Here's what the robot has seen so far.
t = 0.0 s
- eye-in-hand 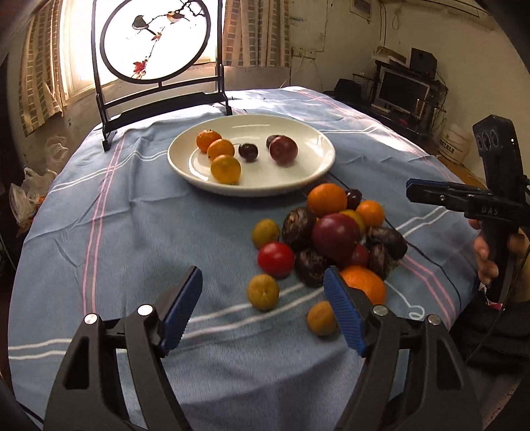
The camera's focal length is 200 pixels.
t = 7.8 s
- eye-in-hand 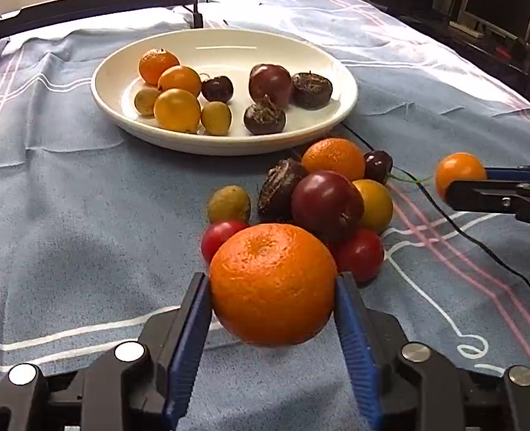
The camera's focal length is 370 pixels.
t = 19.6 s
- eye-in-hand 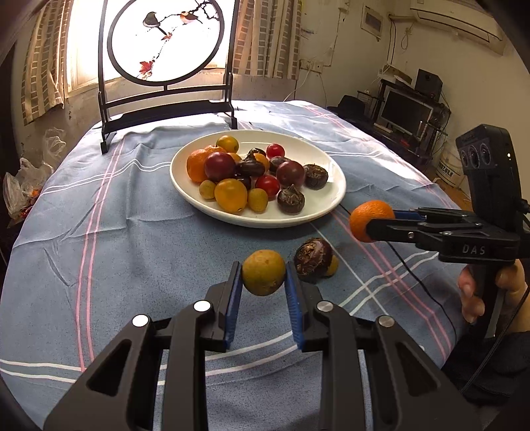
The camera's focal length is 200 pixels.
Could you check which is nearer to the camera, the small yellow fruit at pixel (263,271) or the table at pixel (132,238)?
The small yellow fruit.
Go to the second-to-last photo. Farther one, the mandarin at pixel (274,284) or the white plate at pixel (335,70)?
The white plate.
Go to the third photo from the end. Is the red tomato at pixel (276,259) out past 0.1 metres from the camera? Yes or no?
Yes.
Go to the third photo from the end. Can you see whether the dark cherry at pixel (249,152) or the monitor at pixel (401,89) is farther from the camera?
The monitor.
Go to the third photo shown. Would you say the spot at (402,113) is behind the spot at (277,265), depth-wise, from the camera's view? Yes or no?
Yes.
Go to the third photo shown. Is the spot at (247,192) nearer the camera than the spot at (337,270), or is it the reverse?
The spot at (337,270).
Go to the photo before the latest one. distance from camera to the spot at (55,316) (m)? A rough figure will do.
Approximately 0.17 metres.
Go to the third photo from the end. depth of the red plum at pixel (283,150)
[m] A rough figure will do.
Approximately 0.28 metres.
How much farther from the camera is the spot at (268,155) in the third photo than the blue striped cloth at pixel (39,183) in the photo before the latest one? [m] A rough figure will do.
0.11 metres.
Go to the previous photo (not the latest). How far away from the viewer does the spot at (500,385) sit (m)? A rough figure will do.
Approximately 0.06 metres.
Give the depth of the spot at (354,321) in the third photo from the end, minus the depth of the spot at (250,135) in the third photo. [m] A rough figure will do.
-0.31 metres.
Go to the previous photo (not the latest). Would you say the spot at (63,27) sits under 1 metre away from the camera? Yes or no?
Yes.
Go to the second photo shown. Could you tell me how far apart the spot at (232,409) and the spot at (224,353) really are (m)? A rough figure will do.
Approximately 0.04 metres.
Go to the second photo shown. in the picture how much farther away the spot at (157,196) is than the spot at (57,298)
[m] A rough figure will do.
Approximately 0.07 metres.
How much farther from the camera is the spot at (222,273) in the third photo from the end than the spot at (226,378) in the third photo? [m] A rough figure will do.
0.06 metres.
